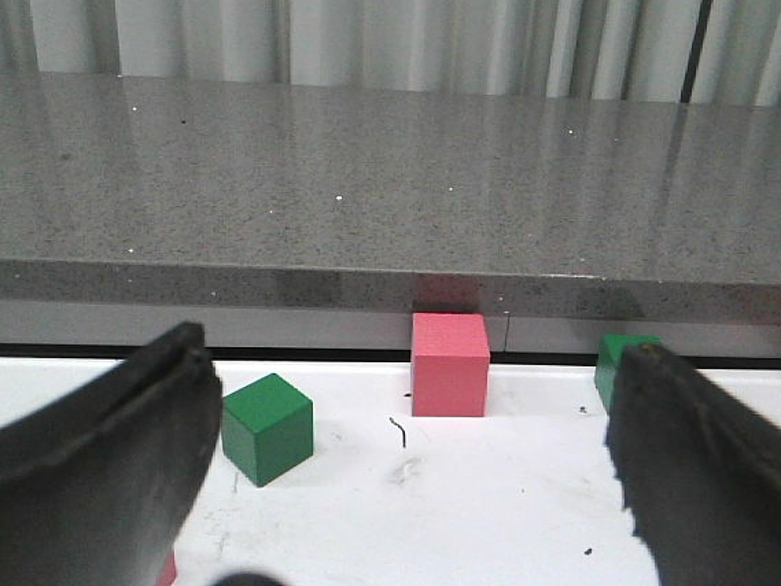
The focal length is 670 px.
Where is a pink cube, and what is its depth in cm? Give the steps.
Location: (450, 346)
Edges: (450, 314), (450, 415)
Size in pixels = 415 - 314 = 101 px
Real size: about 8.0 cm
Depth = focal length * real size / size in pixels = 670 * 8.0 / 101 = 53.1 cm
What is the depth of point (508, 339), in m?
0.605
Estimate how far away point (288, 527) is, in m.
0.441
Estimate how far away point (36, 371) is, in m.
0.570
